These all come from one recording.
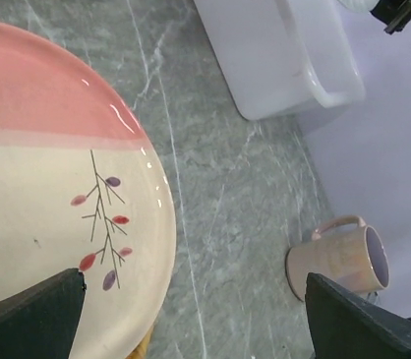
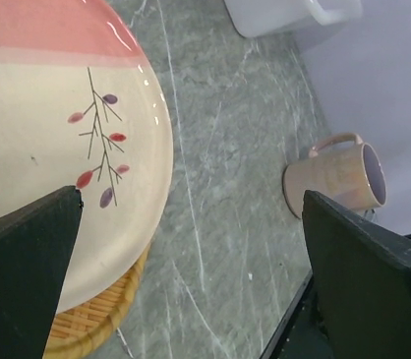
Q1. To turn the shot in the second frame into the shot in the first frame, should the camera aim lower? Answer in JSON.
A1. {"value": "no"}

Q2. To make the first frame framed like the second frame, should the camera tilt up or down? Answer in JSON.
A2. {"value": "down"}

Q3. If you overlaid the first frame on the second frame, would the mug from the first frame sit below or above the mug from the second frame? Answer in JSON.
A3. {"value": "below"}

